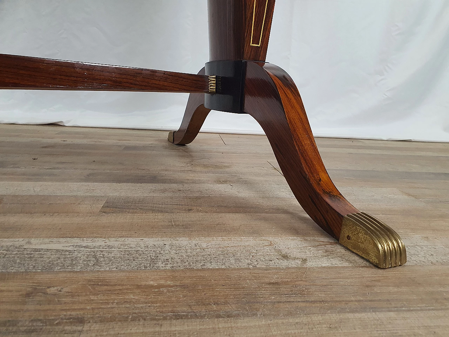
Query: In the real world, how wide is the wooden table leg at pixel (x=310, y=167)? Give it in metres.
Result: 0.04 metres
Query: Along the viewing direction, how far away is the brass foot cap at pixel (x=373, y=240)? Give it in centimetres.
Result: 41 centimetres
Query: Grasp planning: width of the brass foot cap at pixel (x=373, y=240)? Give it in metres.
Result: 0.04 metres
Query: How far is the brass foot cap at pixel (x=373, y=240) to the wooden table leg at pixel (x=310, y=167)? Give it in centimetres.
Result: 11 centimetres
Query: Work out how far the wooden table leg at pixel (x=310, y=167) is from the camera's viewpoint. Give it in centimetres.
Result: 48 centimetres
